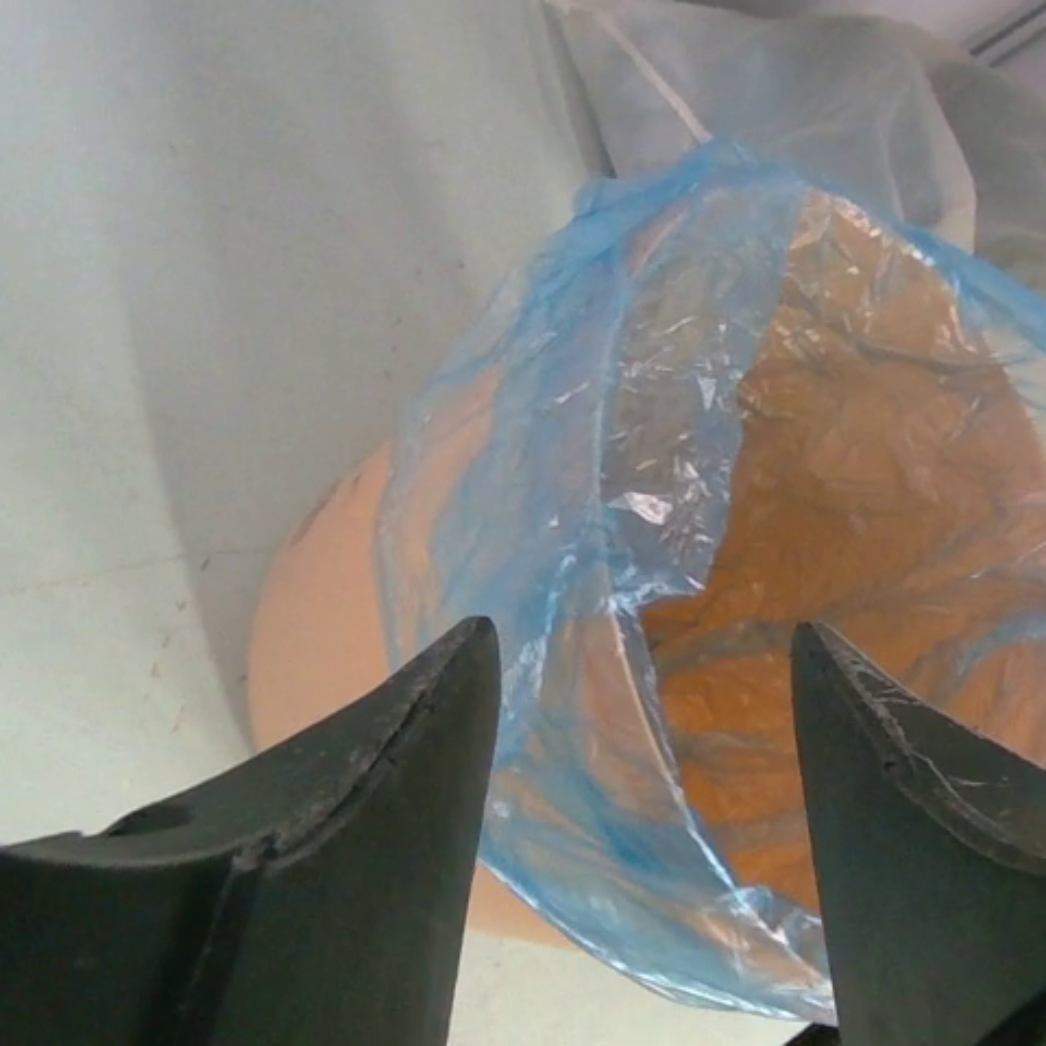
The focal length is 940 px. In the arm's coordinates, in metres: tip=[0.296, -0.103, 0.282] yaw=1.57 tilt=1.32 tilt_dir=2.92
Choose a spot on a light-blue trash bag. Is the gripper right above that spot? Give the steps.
Light-blue trash bag: at (574, 423)
Going straight down, the gripper lands at: (159, 774)
Offset right in the image ~ 0.008 m
Offset up in the image ~ 0.053 m
Image right, in the arm's axes = (cos(yaw), sin(yaw)) = (cos(1.57), sin(1.57)) = (0.001, 1.000)
Image up, in the arm's axes = (-sin(yaw), cos(yaw)) = (-1.000, 0.001)
Move = offset right * image right + offset up * image up = 0.008 * (0.001, 1.000) + 0.053 * (-1.000, 0.001) = (-0.053, 0.008) m
Target = tip + move = (0.296, -0.103) + (-0.053, 0.008) = (0.243, -0.095) m
Distance to move = sqrt((-0.053)**2 + 0.008**2) = 0.054 m
Lined up (within 0.02 m)? 0.054 >= 0.02, so no
